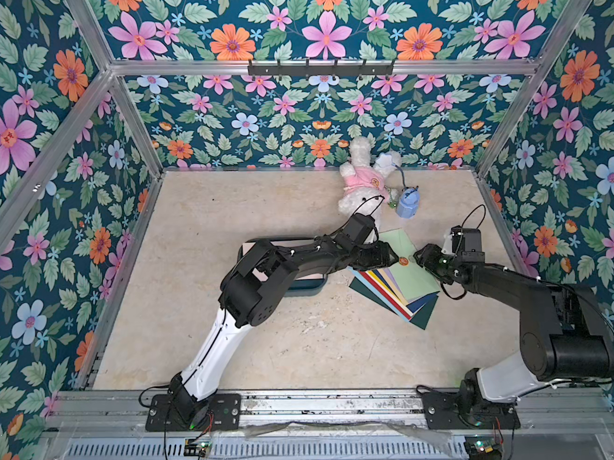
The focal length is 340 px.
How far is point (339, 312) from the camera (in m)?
0.899
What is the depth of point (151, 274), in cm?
98.2
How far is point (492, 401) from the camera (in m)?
0.642
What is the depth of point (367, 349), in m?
0.840
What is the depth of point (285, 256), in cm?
61.3
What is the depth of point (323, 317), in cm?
89.0
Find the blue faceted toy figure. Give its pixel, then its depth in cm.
(410, 197), 103.4 cm
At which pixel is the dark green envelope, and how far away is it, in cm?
(421, 320), 88.7 cm
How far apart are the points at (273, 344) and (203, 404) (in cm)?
23.0
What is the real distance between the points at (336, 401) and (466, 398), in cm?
27.2
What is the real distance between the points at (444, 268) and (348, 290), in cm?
25.8
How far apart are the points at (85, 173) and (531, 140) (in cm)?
125.6
